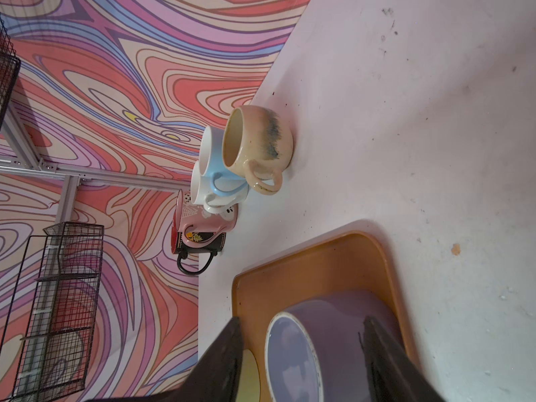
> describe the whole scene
The gripper is over a purple mug in an orange-brown tray on a worn white surface. Beige, pale blue, pink and black mugs are lined up beyond the tray. Behind them are black wire baskets on a metal frame and a colourful swirl-patterned backdrop.
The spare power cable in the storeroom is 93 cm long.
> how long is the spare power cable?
93 cm
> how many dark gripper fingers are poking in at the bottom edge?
Two
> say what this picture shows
A wrist-camera view of a purple mug in an orange-brown tray, with a row of other mugs further along a scuffed white surface.
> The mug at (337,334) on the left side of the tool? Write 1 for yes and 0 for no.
0
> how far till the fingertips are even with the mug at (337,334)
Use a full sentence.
Along the tool axis, the mug at (337,334) sits beyond the tool tip by 4.0 centimetres.
